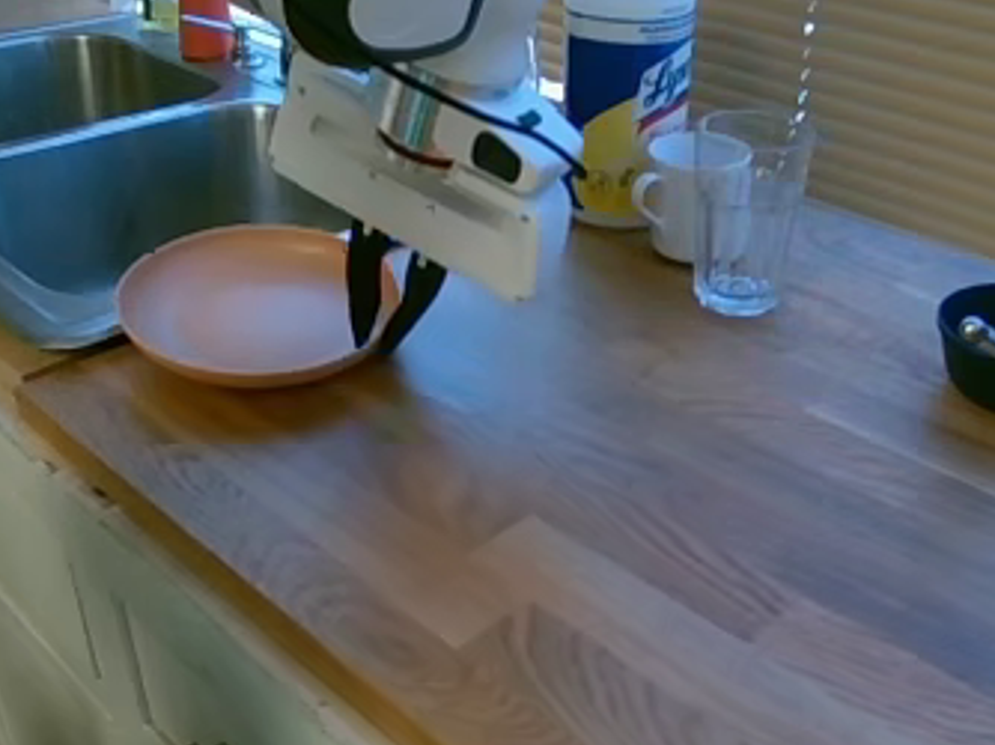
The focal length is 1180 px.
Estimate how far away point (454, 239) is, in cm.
70.7
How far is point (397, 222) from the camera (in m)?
0.721
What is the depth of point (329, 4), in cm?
54.4
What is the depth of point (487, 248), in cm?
69.9
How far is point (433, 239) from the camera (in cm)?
71.4
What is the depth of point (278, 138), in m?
0.736
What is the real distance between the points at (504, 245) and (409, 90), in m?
0.105
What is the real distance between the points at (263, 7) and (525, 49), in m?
0.150
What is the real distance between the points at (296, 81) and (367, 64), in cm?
15.0
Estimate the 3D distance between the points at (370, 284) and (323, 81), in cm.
13.1
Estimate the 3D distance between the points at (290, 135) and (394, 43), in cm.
18.0
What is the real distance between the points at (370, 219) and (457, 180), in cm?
7.4
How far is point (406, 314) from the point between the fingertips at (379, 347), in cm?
4.8
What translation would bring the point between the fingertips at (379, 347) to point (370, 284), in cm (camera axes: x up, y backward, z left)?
3.9, 3.5, 0.1
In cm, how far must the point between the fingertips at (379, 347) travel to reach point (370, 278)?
5.7
